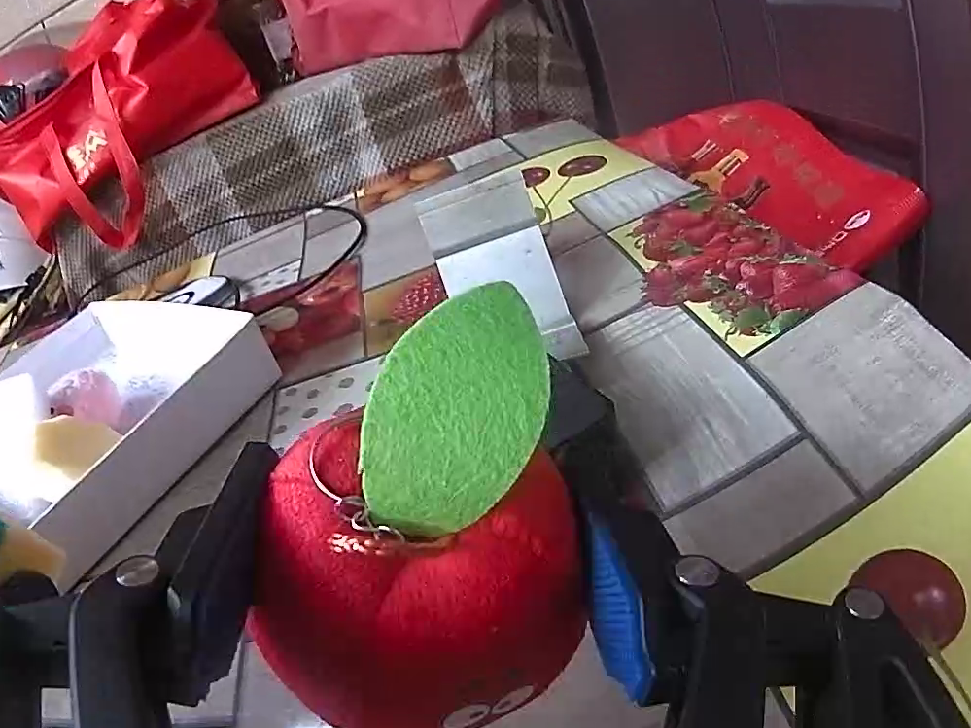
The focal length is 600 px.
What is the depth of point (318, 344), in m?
0.367
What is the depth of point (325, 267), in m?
0.476
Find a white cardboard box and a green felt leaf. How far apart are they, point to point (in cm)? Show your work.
White cardboard box: at (210, 363), depth ≈ 29.7 cm
Green felt leaf: at (459, 402), depth ≈ 8.2 cm
Difference in the image plane ≈ 11.4 cm
Depth difference = 29.7 - 8.2 = 21.5 cm
Distance = √(difference in the image plane² + depth difference²) = √(11.4² + 21.5²) = 24.3 cm
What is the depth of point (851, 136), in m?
0.462
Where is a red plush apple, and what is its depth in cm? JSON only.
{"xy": [421, 604], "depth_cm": 7.4}
